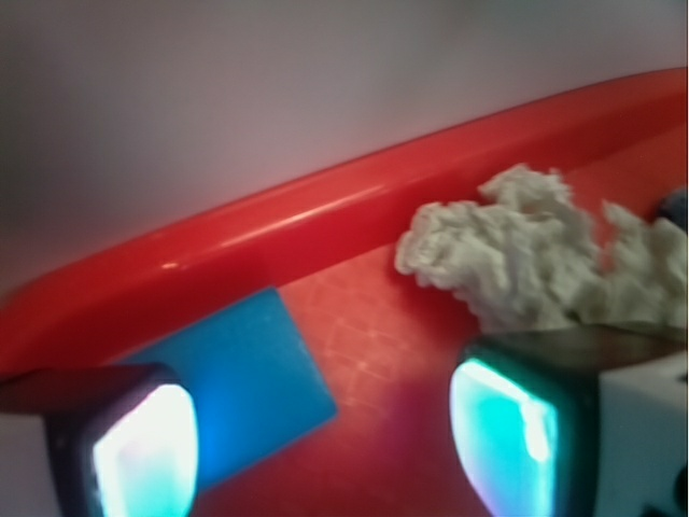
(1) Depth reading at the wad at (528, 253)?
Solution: 6.8 cm.
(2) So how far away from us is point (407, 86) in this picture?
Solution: 7.5 cm.
